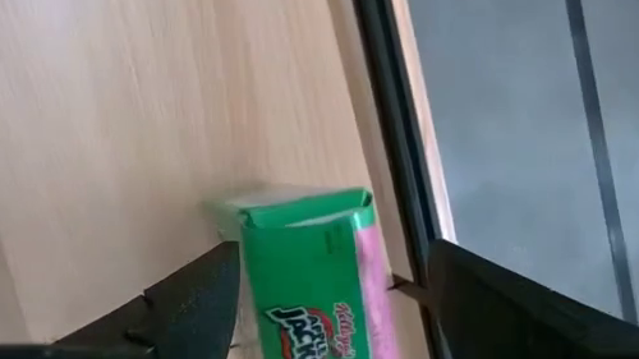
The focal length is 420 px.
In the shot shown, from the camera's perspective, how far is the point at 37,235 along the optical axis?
194mm

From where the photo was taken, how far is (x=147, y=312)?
2.50 inches

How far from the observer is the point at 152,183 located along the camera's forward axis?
0.211 m

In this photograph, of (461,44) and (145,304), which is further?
(461,44)

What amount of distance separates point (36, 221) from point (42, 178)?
2.2cm

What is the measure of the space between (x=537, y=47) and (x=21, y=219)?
5.497ft

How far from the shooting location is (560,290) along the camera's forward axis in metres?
1.524

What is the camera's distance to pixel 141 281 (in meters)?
0.208

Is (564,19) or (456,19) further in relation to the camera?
(564,19)

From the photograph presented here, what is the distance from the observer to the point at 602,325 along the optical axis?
0.212 ft

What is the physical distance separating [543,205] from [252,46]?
60.56 inches

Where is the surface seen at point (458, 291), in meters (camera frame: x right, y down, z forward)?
(0.029, 0.024, 0.088)

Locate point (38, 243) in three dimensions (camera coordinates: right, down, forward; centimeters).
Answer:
(-13.8, 3.1, 19.4)

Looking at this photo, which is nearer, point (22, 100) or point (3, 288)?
point (22, 100)

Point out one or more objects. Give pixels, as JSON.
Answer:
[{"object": "green cereal box", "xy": [311, 300]}]

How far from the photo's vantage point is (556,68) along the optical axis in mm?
1535

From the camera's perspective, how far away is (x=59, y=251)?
196mm

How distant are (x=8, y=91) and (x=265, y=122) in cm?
12.7
